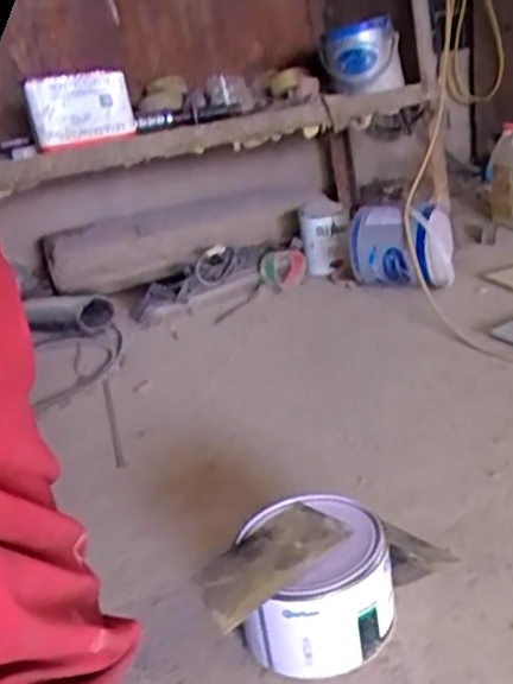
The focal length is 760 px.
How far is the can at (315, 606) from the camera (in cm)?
64.9
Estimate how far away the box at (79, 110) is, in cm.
132.3
